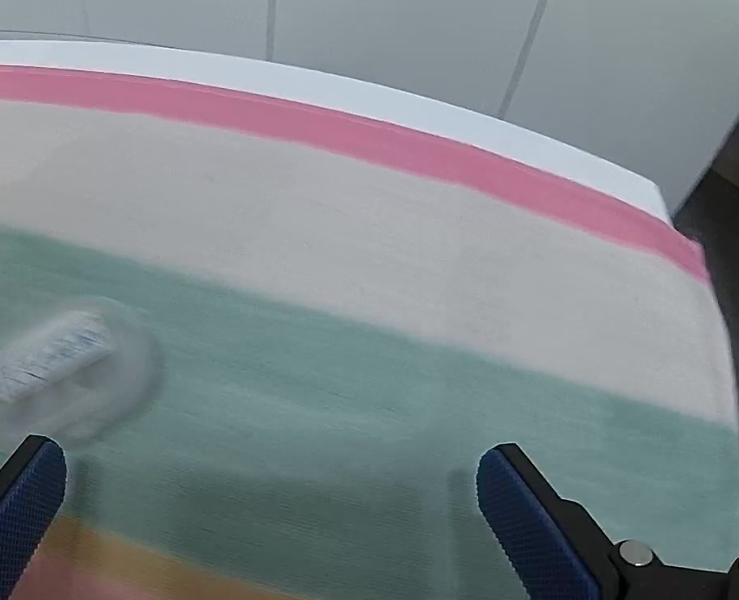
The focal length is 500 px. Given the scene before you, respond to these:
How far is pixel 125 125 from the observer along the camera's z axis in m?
0.19

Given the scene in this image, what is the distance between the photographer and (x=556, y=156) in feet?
0.80

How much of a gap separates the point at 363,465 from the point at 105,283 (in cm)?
10.1

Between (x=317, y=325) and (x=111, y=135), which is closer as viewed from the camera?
(x=317, y=325)

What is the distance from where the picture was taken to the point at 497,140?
240 millimetres

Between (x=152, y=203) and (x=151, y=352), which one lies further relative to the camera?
(x=152, y=203)

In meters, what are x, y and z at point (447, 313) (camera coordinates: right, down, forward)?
(0.027, 0.005, 0.170)

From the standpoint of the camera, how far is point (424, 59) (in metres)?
0.84

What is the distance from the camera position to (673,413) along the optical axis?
0.17 m

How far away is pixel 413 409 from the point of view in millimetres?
147

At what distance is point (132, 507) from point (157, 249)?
0.290 feet

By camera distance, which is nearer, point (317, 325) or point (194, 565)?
point (194, 565)

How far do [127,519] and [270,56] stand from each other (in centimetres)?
97.2

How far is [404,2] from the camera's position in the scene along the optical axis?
0.76 metres

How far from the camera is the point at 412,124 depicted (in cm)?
23.1

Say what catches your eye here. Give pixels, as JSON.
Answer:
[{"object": "clear tray", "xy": [73, 362]}]

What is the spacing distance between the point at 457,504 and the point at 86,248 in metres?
0.15

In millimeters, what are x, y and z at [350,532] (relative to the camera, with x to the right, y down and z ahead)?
(-3, 61, 122)
